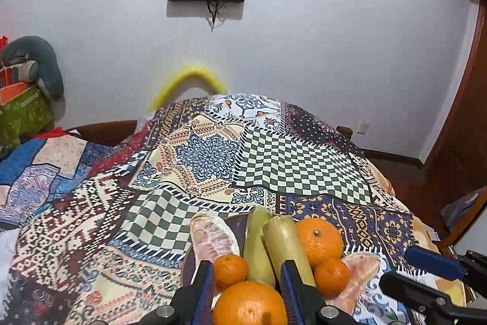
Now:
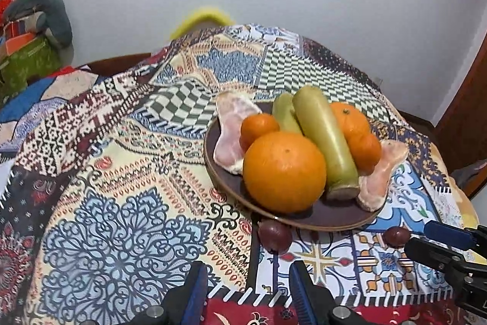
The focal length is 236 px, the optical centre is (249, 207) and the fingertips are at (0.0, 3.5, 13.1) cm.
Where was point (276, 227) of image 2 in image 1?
out of view
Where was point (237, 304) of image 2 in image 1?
out of view
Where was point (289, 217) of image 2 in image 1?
out of view
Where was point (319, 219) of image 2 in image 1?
out of view
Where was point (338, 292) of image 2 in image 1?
out of view
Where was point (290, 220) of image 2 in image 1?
out of view
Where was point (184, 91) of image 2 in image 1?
[161, 203]
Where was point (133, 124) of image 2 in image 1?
[115, 254]
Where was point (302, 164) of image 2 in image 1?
[263, 322]
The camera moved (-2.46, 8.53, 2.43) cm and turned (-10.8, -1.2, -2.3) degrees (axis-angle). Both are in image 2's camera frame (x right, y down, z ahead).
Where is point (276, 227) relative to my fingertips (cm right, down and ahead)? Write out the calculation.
Match in image 1: out of view, so can't triangulate
Depth by eye: about 16.5 cm
Right of the camera = (x - centre x) * depth / focal length = (276 - 249) * 16.5 / 236 = 1.9 cm
Down from the camera = (y - centre y) * depth / focal length = (227 - 207) * 16.5 / 236 = 1.4 cm
From the fingertips = (right, down, depth) - fingertips = (1.9, 1.4, 16.5) - (0.0, 3.5, 13.1) = (1.9, -2.1, 3.4) cm
Would closing now pinch that exact spot? no
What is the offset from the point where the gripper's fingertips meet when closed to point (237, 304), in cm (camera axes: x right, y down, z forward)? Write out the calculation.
Match in image 1: out of view, so can't triangulate
Depth by eye: about 14.2 cm
Right of the camera: about -0.8 cm
Down from the camera: about 6.2 cm
From the fingertips = (right, down, depth) - fingertips = (-0.8, 6.2, 14.2) - (0.0, 3.5, 13.1) = (-0.8, 2.7, 1.1) cm
Would closing now pinch that exact spot? no
